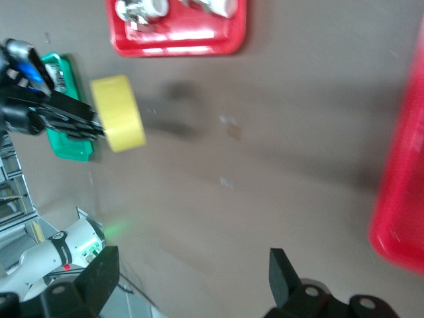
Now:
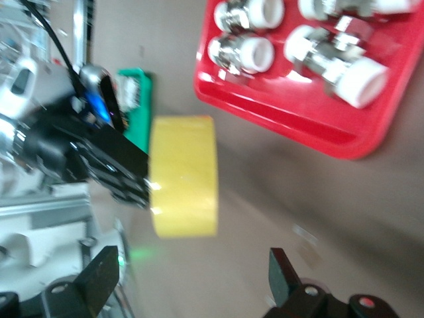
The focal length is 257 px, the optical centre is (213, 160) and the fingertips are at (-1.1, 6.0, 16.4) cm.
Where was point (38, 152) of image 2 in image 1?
[5, 117]
